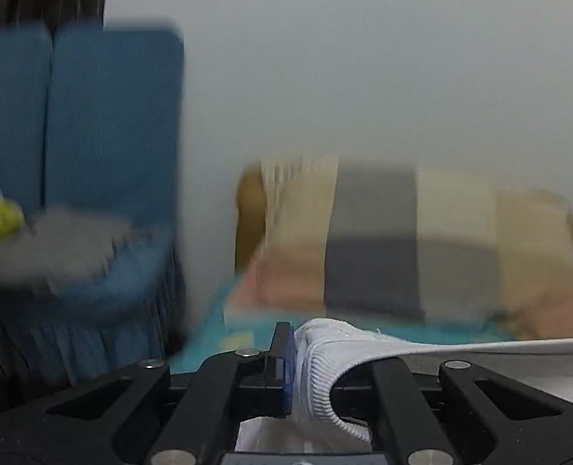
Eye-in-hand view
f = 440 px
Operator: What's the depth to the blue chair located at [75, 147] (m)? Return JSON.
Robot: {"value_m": 1.032}
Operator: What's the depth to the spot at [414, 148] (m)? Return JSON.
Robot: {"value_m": 1.026}
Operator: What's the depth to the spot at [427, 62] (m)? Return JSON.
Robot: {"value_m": 0.971}
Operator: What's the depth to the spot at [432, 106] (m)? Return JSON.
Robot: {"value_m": 0.997}
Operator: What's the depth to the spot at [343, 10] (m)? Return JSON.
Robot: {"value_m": 0.965}
